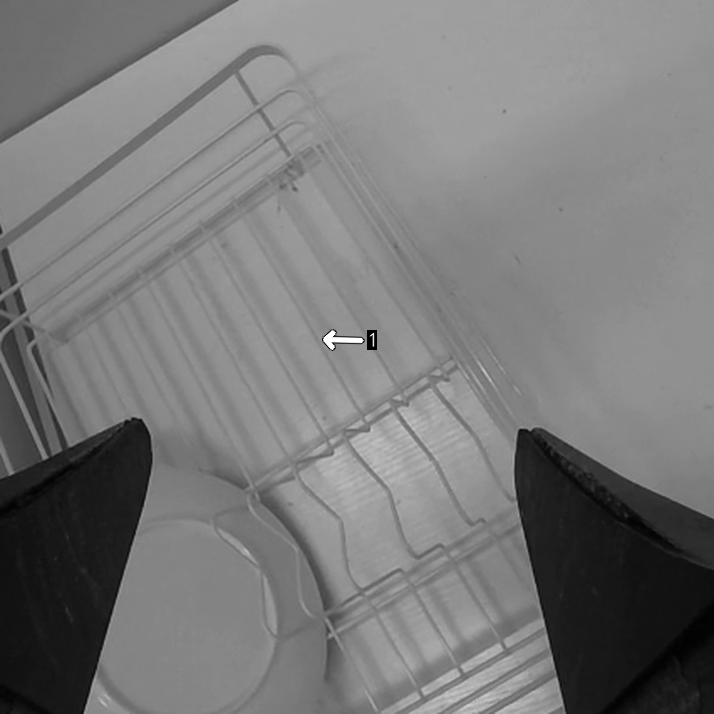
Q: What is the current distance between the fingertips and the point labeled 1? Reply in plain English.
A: Approximately 32.9 cm.
